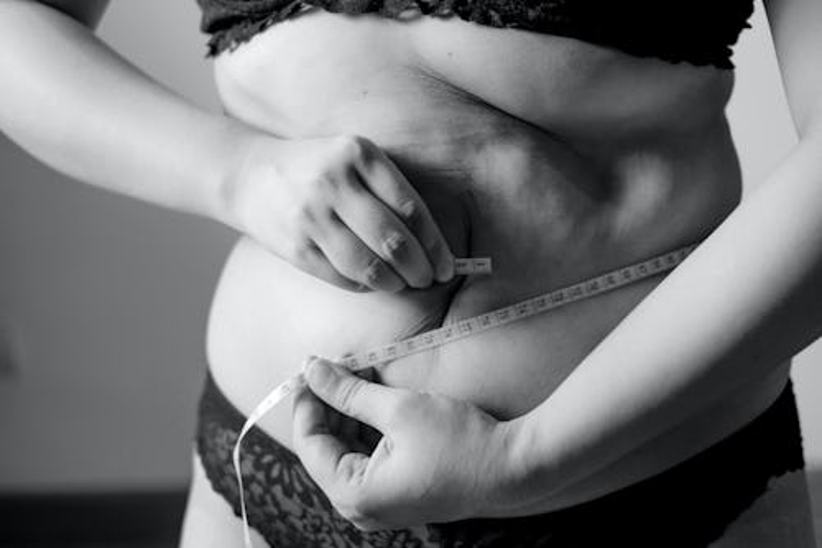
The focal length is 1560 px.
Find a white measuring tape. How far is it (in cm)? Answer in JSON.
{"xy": [462, 331], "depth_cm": 90.2}
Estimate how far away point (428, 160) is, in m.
0.899
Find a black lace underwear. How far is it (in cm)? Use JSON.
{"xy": [587, 524], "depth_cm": 91.6}
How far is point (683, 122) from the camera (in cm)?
90.2
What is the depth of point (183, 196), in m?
0.918
